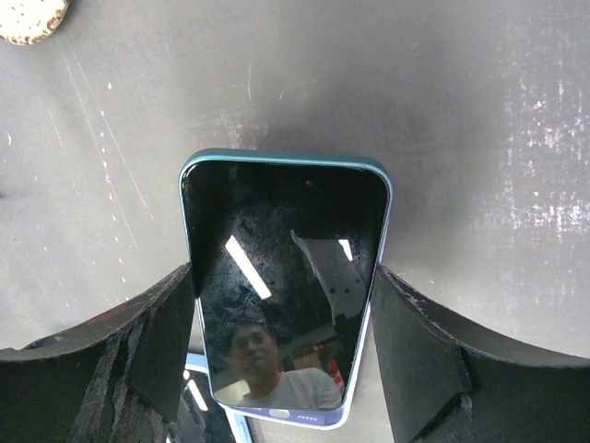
So how far away from us is the phone seen at (286, 277) in this picture? Roughly is fine. Don't use digits.
Six inches.
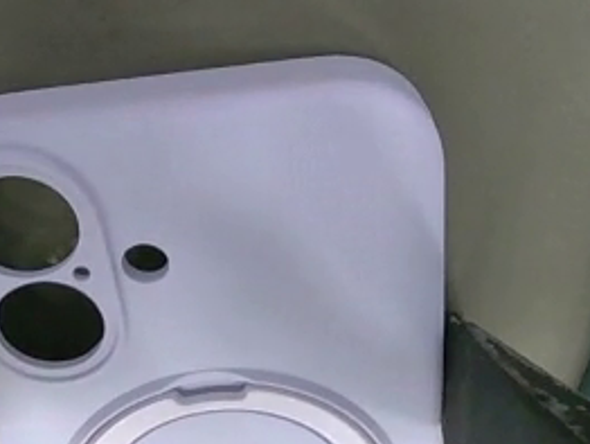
So how far away from us is pixel (555, 440) in this picture? Roughly is fine. Don't use digits.
Four inches.
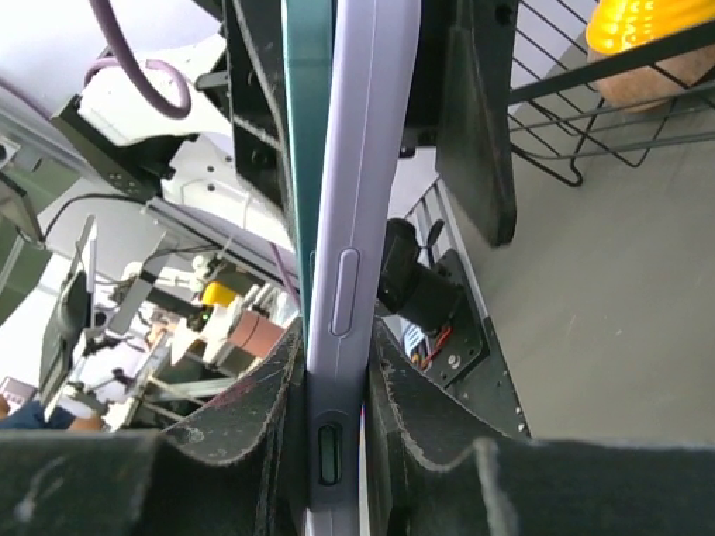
So how far away from us is pixel (508, 241) in this picture? Roughly is fine. Don't use digits.
Seven inches.
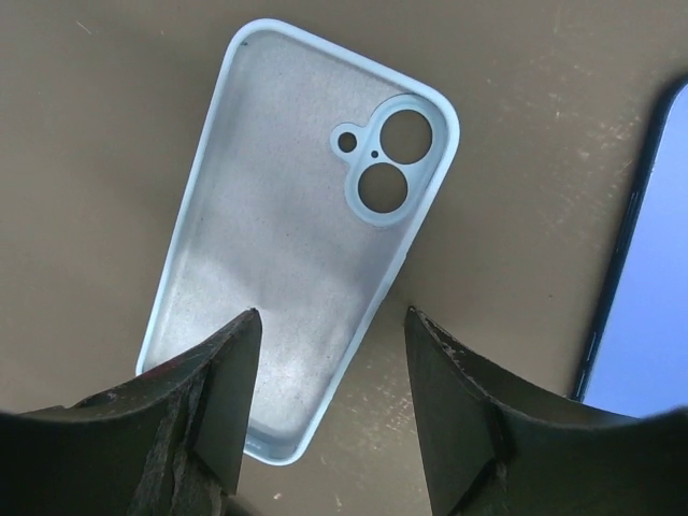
So how far away from us is the empty light-blue phone case seen at (290, 247) in this picture? Roughly is fine. Don't use digits.
Six inches.
